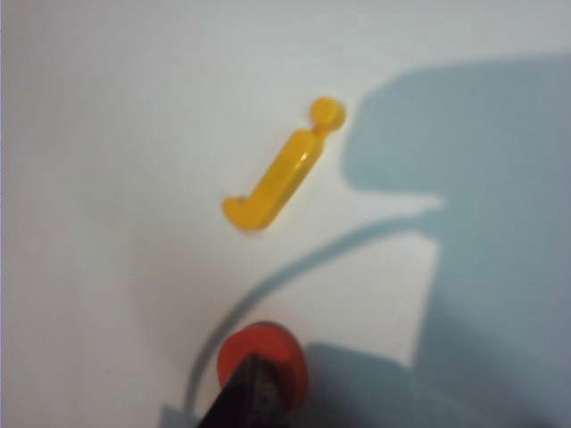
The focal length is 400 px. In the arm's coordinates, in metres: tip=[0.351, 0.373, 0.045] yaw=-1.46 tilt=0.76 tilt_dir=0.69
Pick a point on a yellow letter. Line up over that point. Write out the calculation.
Yellow letter: pixel (277, 183)
Where the gripper would land: (273, 359)
Gap right in the picture ≈ 0.004 m
Gap up in the picture ≈ 0.045 m
Picture right, in the arm's axes = (cos(yaw), sin(yaw)) = (cos(-1.46), sin(-1.46)) = (0.111, -0.994)
Picture up, in the arm's axes = (-sin(yaw), cos(yaw)) = (0.994, 0.111)
Move = gap right * picture right + gap up * picture up = 0.004 * (0.111, -0.994) + 0.045 * (0.994, 0.111) = (0.045, 0.001) m
Target = tip + move = (0.351, 0.373) + (0.045, 0.001) = (0.396, 0.374) m
Distance to move = sqrt(0.045^2 + 0.001^2) = 0.045 m
Already lined up (within 0.02 m)? 0.045 >= 0.02, so no
